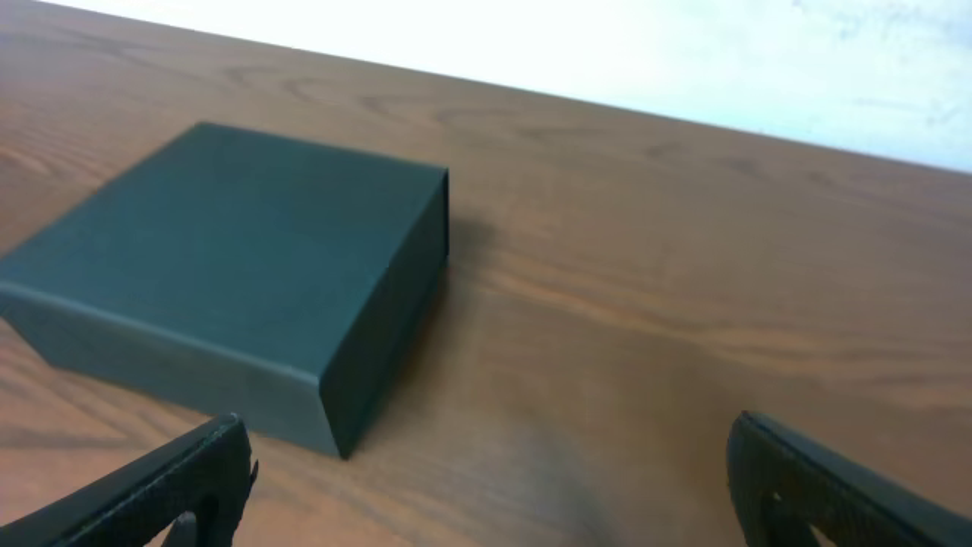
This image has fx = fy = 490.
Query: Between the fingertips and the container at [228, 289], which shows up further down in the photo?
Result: In the photo, the fingertips appear further down.
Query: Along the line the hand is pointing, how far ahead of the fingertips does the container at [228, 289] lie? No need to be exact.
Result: About 0.15m.
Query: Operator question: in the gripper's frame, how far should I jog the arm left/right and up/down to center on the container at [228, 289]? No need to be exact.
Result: Aligning the claw with the container at [228, 289] in gripper coordinates takes 0.13m left and 0.04m down.
